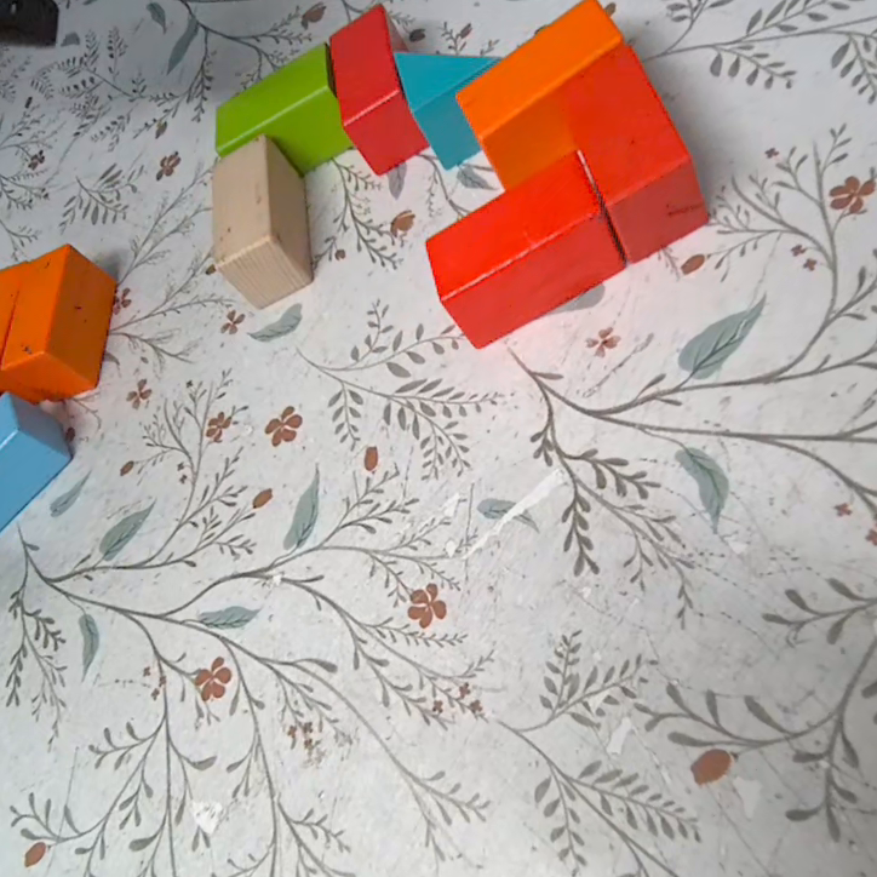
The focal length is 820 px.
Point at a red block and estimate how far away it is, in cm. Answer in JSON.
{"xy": [528, 252], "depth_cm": 26.7}
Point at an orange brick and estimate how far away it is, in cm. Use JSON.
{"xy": [511, 110], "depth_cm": 29.4}
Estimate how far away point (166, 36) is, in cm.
48.1
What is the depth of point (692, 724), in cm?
22.0
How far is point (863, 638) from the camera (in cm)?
21.1
